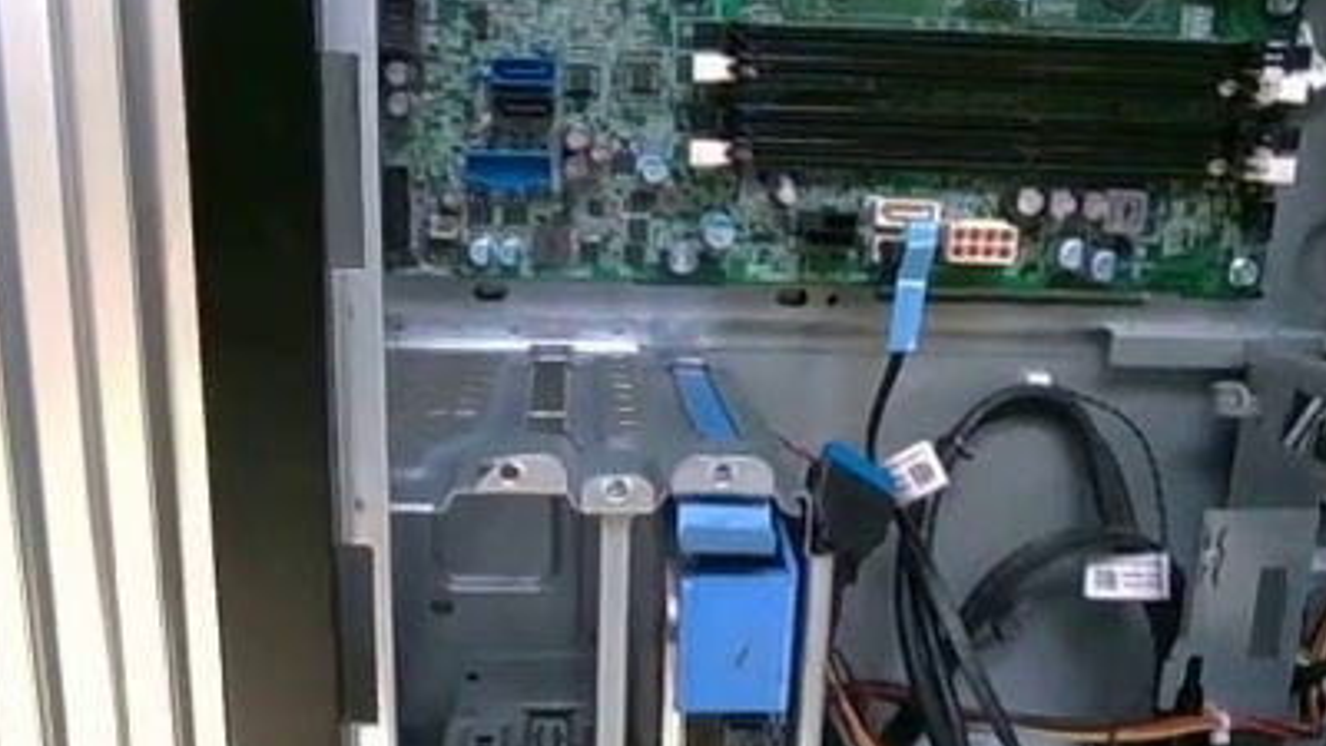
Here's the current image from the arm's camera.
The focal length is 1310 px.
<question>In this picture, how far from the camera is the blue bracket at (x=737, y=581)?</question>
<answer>~23 centimetres</answer>
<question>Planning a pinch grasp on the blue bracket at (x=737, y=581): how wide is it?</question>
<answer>~2 centimetres</answer>
